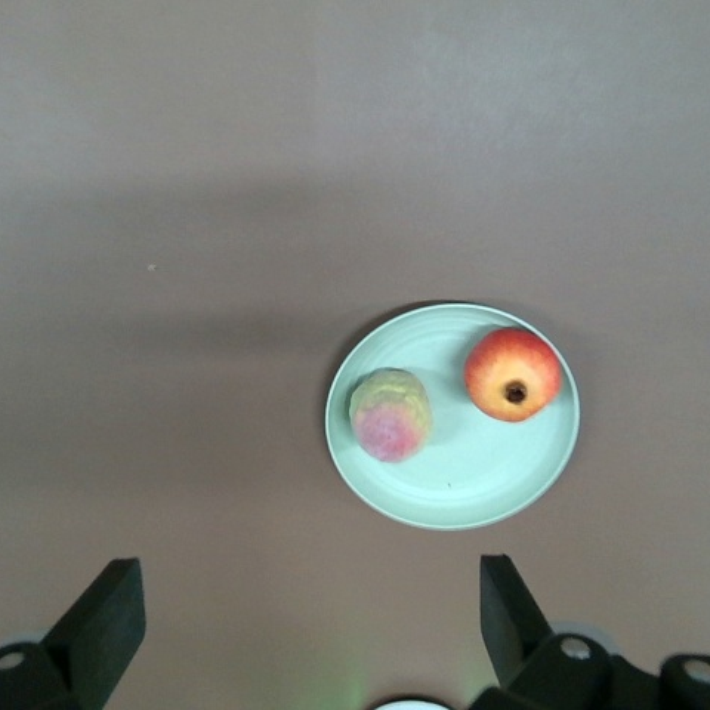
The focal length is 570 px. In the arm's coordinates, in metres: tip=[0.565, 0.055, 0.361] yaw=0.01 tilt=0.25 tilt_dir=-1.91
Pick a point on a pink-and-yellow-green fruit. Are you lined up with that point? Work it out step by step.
Pink-and-yellow-green fruit: at (388, 416)
Spot straight below the gripper: (368, 284)
Gap right in the picture ≈ 0.020 m
Gap up in the picture ≈ -0.097 m
Picture right, in the arm's axes = (cos(yaw), sin(yaw)) = (cos(0.01), sin(0.01)) = (1.000, 0.010)
Picture up, in the arm's axes = (-sin(yaw), cos(yaw)) = (-0.010, 1.000)
Move = gap right × picture right + gap up × picture up = 0.020 × (1.000, 0.010) + (-0.097) × (-0.010, 1.000) = (0.021, -0.097) m
New position = tip + move = (0.565, 0.055) + (0.021, -0.097) = (0.586, -0.042) m
Distance to move = √(0.021² + (-0.097)²) = 0.099 m
Lined up (within 0.02 m)? 0.099 ≥ 0.02, so no
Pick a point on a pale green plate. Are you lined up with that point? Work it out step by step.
Pale green plate: at (465, 474)
Spot straight below the gripper: (368, 284)
Gap right in the picture ≈ 0.095 m
Gap up in the picture ≈ -0.188 m
Picture right, in the arm's axes = (cos(yaw), sin(yaw)) = (cos(0.01), sin(0.01)) = (1.000, 0.010)
Picture up, in the arm's axes = (-sin(yaw), cos(yaw)) = (-0.010, 1.000)
Move = gap right × picture right + gap up × picture up = 0.095 × (1.000, 0.010) + (-0.188) × (-0.010, 1.000) = (0.097, -0.187) m
New position = tip + move = (0.565, 0.055) + (0.097, -0.187) = (0.662, -0.132) m
Distance to move = √(0.097² + (-0.187)²) = 0.211 m
Lined up (within 0.02 m)? 0.211 ≥ 0.02, so no
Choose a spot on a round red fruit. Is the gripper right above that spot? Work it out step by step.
Round red fruit: at (514, 376)
Spot straight below the gripper: (368, 284)
Gap right in the picture ≈ 0.116 m
Gap up in the picture ≈ -0.054 m
Picture right, in the arm's axes = (cos(yaw), sin(yaw)) = (cos(0.01), sin(0.01)) = (1.000, 0.010)
Picture up, in the arm's axes = (-sin(yaw), cos(yaw)) = (-0.010, 1.000)
Move = gap right × picture right + gap up × picture up = 0.116 × (1.000, 0.010) + (-0.054) × (-0.010, 1.000) = (0.117, -0.053) m
New position = tip + move = (0.565, 0.055) + (0.117, -0.053) = (0.682, 0.002) m
Distance to move = √(0.117² + (-0.053)²) = 0.128 m
Lined up (within 0.02 m)? 0.128 ≥ 0.02, so no
